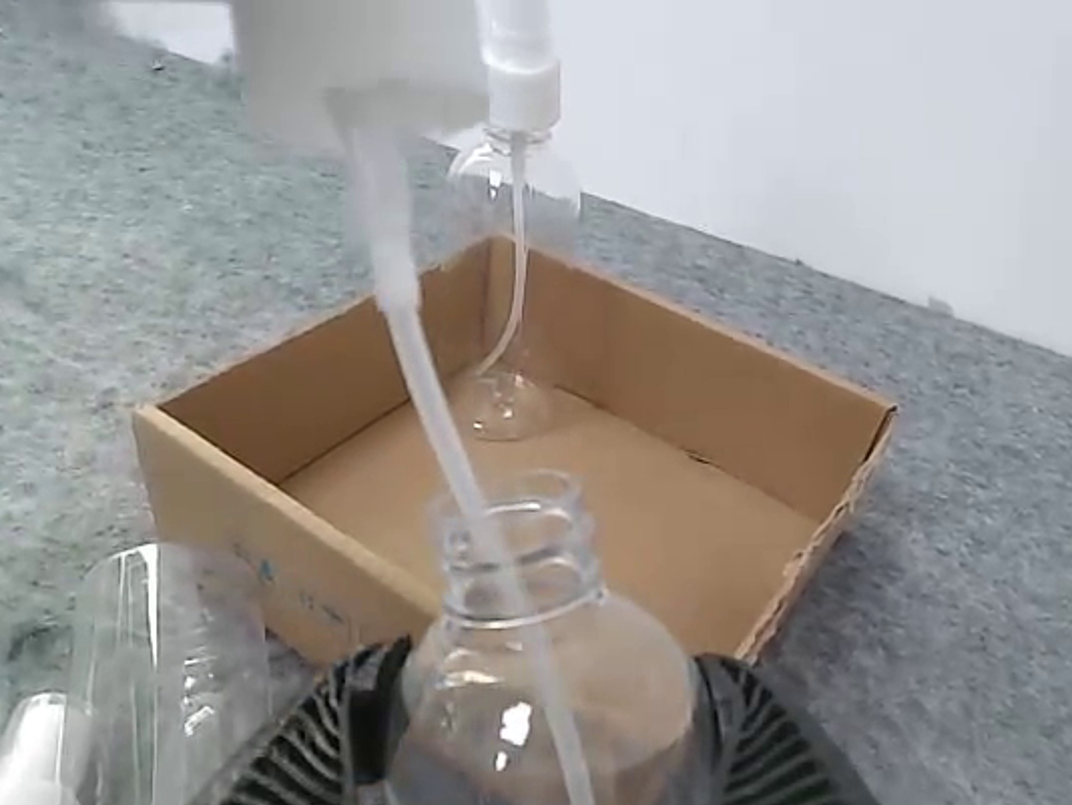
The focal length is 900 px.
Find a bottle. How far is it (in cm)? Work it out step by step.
Pixel: (478, 803)
Endpoints: (400, 717), (703, 717)
Span in pixels = 703 - 400 = 303 px
True span ≈ 3.8 cm
Distance from the camera = focal length * true span / span in pixels = 900 * 3.8 / 303 = 11.3 cm
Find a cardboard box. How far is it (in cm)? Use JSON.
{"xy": [723, 456], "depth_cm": 31.9}
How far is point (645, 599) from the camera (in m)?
0.273
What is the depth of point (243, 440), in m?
0.263
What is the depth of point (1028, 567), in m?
0.314
